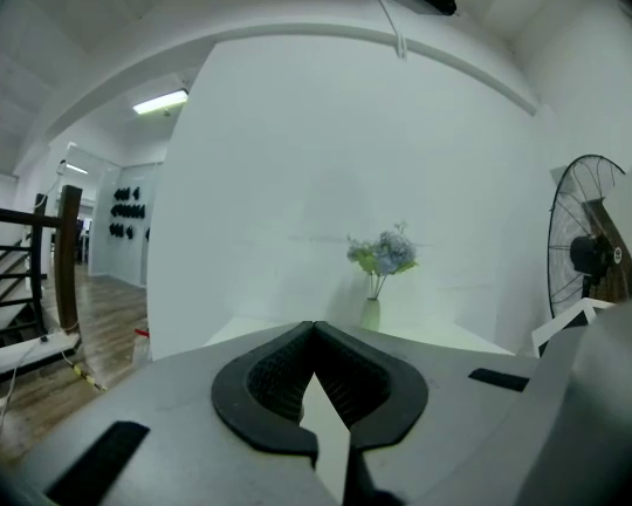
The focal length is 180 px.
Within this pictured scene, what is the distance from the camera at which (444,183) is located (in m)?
0.561

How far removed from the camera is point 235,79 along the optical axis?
1.691 feet

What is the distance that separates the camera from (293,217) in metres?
0.539

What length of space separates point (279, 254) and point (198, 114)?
2.245ft

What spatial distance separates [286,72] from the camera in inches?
20.64

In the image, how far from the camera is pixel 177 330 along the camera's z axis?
0.520 metres

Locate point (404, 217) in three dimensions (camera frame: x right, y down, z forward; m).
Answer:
(0.299, -0.116, 0.556)

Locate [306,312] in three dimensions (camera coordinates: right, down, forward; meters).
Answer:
(-0.030, 0.186, 0.545)

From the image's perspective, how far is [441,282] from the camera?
22.23 inches

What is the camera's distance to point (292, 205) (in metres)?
0.538

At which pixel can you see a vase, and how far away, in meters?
(372,313), 0.451 meters

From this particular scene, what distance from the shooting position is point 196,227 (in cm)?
52.3

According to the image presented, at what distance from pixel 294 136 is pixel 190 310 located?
712 millimetres

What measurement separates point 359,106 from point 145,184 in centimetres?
326.1

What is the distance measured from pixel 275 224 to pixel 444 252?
59.6 cm
